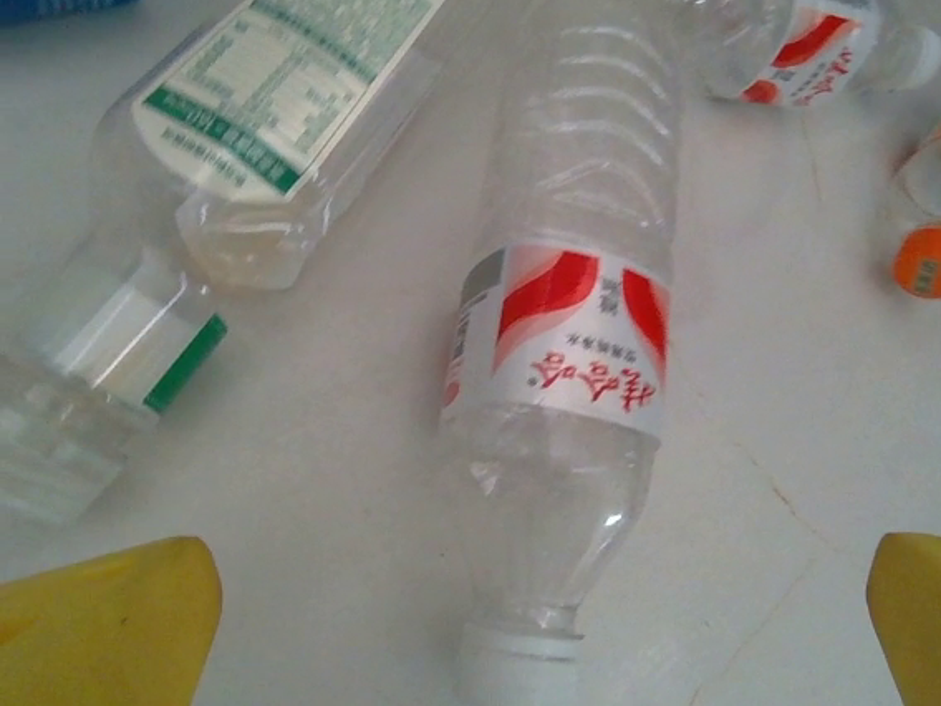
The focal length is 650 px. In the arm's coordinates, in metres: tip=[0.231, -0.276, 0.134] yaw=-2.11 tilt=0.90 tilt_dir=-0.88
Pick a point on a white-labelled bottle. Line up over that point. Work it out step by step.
White-labelled bottle: at (557, 368)
Where the gripper would land: (389, 579)
Error right in the image ~ 0.027 m
Error up in the image ~ 0.050 m
Image right, in the arm's axes = (cos(yaw), sin(yaw)) = (cos(-2.11), sin(-2.11)) = (-0.513, -0.858)
Image up, in the arm's axes = (-sin(yaw), cos(yaw)) = (0.858, -0.513)
Move = error right * image right + error up * image up = 0.027 * (-0.513, -0.858) + 0.050 * (0.858, -0.513) = (0.029, -0.049) m
Target = tip + move = (0.231, -0.276) + (0.029, -0.049) = (0.260, -0.325) m
Distance to move = sqrt(0.029**2 + (-0.049)**2) = 0.057 m
Lined up before the move (within 0.02 m)? 0.057 >= 0.02, so no
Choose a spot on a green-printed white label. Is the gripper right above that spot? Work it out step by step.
Green-printed white label: at (244, 116)
Where the gripper would land: (389, 579)
Error right in the image ~ -0.055 m
Error up in the image ~ 0.103 m
Image right, in the arm's axes = (cos(yaw), sin(yaw)) = (cos(-2.11), sin(-2.11)) = (-0.513, -0.858)
Image up, in the arm's axes = (-sin(yaw), cos(yaw)) = (0.858, -0.513)
Move = error right * image right + error up * image up = -0.055 * (-0.513, -0.858) + 0.103 * (0.858, -0.513) = (0.117, -0.006) m
Target = tip + move = (0.231, -0.276) + (0.117, -0.006) = (0.348, -0.282) m
Distance to move = sqrt(0.117**2 + (-0.006)**2) = 0.117 m
Lined up (within 0.02 m)? 0.117 >= 0.02, so no
